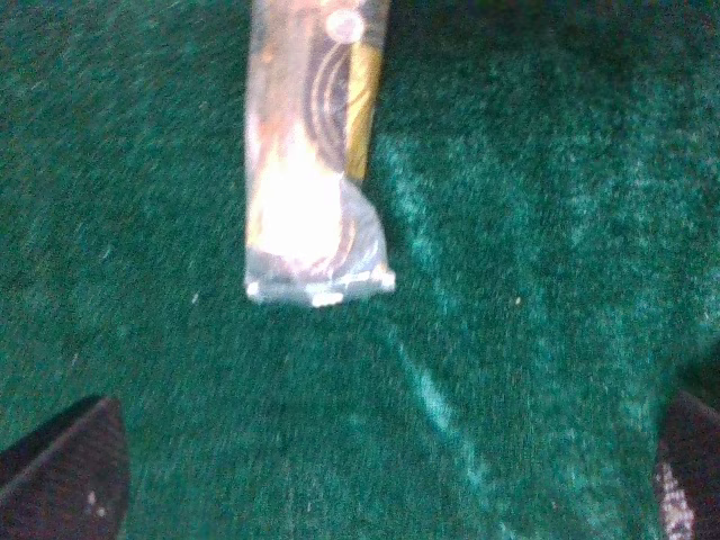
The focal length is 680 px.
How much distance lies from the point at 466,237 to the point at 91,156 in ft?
0.478

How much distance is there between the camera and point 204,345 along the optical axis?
0.268m

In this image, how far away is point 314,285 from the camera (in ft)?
0.840

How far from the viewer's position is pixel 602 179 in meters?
0.260

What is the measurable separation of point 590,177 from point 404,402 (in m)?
0.112

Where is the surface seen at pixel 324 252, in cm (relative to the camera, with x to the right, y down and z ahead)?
(-1.3, -0.5, 24.8)

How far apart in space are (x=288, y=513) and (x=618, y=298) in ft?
0.505

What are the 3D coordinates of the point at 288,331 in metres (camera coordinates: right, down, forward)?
(-0.028, 0.025, 0.267)

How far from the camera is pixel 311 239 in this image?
24.6cm

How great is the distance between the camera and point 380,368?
26.8cm

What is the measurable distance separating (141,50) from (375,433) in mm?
171

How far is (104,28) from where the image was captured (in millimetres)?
256

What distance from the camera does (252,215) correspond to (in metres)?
0.249

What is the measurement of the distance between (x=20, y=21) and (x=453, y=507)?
0.815 feet

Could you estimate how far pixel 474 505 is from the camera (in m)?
0.273

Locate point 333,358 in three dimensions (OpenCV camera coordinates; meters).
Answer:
(-0.010, 0.036, 0.268)

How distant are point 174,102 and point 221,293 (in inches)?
2.91

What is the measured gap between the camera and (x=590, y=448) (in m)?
0.271
